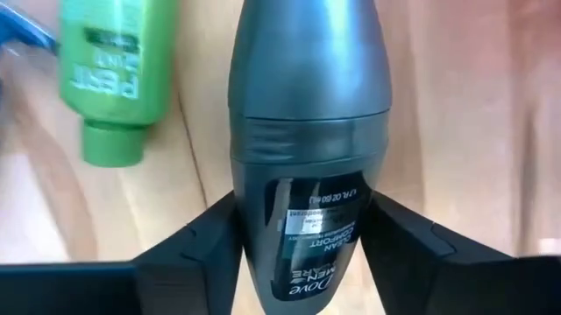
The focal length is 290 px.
Which of the two, the grey oval stick @ 307,131 or the green bottle @ 110,70, is further from the camera?
Answer: the green bottle
How much extra depth does the point at 394,25 have over the point at 317,182? A rough figure will do.
Answer: 3 cm
In the actual world, the green bottle @ 110,70 is how far from the grey oval stick @ 307,131? A rough figure will do.
Answer: 7 cm
Figure out whether the point at 458,199 or the point at 392,243 is nearer the camera.
Answer: the point at 392,243
Is the point at 307,196 less than 10 cm away from where the picture was taken? Write 1 for yes and 0 for no.
Answer: 1
What's the depth to the point at 486,24? A rough figure will do.
Answer: 10 cm
Between the point at 317,182 and the point at 394,25, what's the distance? A rough figure will do.
Answer: 7 cm
What's the 3D distance the point at 458,199 to the point at 486,24? A rough figure will do.
Answer: 7 cm
